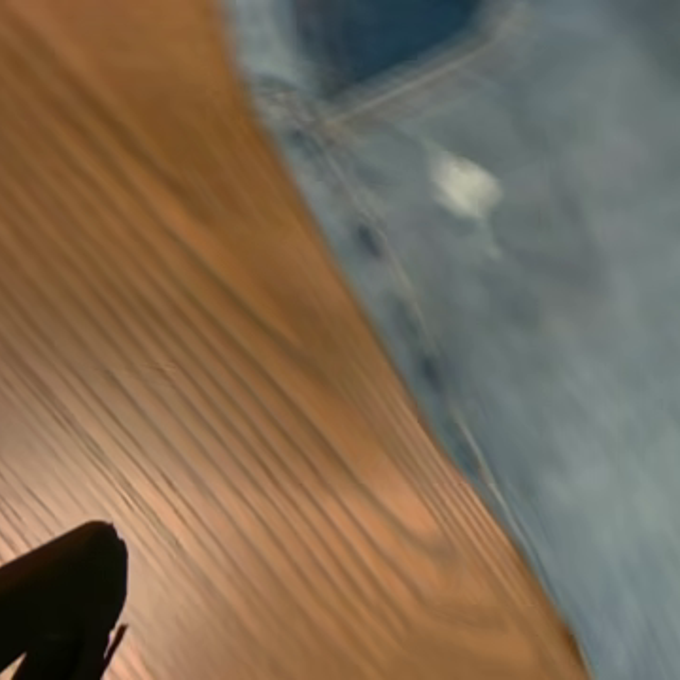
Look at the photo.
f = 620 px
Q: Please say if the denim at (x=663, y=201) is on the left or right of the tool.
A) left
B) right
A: B
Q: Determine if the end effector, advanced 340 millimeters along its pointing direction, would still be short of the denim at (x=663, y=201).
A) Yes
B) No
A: B
